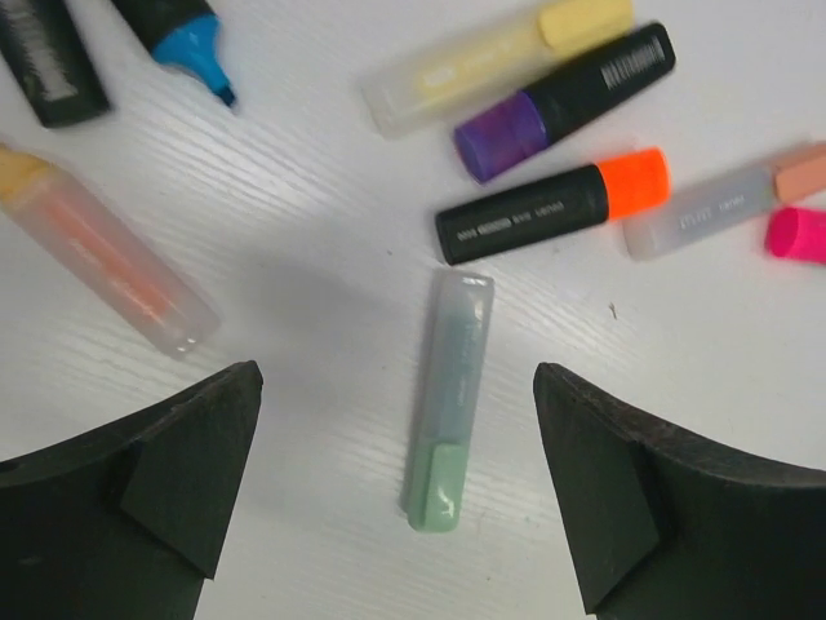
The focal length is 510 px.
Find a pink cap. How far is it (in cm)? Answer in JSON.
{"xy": [795, 238], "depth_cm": 24.0}
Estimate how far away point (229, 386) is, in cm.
12.8
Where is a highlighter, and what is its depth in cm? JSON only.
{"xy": [485, 63], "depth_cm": 19.5}
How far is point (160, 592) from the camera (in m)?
0.094
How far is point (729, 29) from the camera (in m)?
0.229
